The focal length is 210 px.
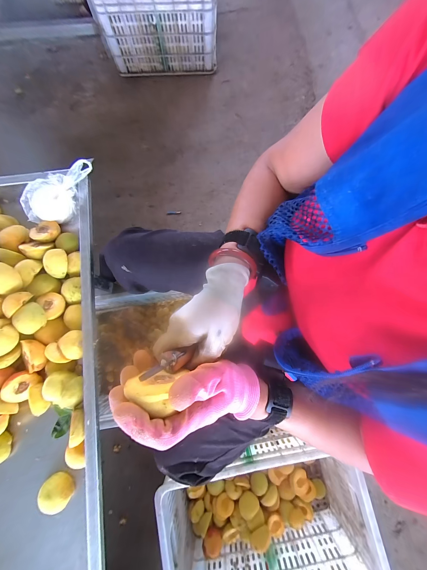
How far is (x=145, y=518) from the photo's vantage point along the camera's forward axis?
0.792 meters

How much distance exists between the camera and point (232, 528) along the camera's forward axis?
2.302 feet

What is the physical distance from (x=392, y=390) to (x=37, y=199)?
0.681m

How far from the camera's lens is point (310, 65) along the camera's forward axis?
1.122 meters

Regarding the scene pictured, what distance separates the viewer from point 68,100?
1156mm

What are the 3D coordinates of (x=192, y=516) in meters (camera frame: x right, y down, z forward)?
(-0.071, 0.770, 0.698)

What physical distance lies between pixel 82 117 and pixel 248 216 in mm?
1493

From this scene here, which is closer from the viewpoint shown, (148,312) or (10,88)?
(148,312)

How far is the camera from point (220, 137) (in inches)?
41.80

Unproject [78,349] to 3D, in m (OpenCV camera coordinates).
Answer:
(-0.280, 0.133, 0.435)

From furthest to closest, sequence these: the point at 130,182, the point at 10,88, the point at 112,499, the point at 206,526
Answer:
the point at 10,88 > the point at 130,182 > the point at 112,499 > the point at 206,526

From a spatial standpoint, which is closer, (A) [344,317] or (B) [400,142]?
(B) [400,142]

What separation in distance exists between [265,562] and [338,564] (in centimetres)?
20.5

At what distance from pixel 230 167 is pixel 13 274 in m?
0.890

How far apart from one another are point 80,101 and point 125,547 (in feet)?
6.615

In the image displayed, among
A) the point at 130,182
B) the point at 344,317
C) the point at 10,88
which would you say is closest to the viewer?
the point at 344,317

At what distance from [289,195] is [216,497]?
96.7 centimetres

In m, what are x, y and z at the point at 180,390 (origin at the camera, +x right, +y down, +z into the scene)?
(-0.027, 0.088, 0.174)

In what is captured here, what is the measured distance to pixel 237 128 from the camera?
1.020 meters

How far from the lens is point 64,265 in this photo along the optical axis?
47.4 cm

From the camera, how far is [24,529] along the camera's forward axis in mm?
424

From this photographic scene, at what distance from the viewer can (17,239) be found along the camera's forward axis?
48.7 cm

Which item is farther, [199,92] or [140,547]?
[199,92]
